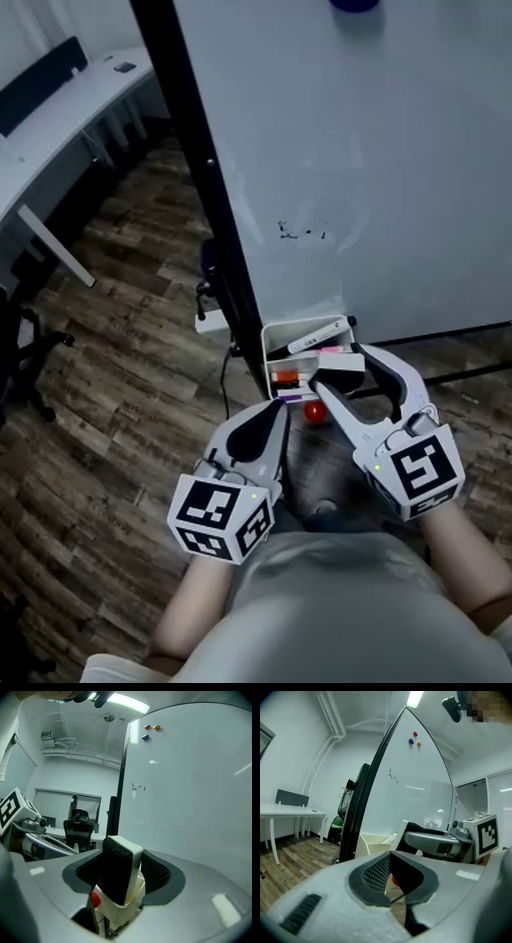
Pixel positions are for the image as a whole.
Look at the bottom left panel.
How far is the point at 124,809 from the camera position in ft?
0.689

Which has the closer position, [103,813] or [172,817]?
[172,817]

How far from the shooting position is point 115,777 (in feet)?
7.187

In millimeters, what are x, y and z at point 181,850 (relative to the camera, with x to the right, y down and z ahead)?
(105, 64, 117)

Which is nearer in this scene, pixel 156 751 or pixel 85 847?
pixel 156 751

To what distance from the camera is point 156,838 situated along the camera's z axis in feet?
0.490

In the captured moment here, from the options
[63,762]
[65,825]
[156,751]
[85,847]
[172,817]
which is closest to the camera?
[172,817]

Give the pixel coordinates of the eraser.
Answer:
(116, 874)

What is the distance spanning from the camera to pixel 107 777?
2.098 metres

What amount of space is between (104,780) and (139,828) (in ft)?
7.583

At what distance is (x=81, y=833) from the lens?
1.148 meters

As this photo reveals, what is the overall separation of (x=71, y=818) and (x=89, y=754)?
1.923m

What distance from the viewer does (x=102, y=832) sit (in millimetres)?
2050

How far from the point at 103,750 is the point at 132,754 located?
8.533 ft

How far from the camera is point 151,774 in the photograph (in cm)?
17.2

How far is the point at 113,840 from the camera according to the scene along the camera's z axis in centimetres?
10.4

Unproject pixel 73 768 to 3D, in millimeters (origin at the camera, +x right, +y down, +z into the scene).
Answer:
(-1592, -1491, 1716)

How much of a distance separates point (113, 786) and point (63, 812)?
5.433 feet
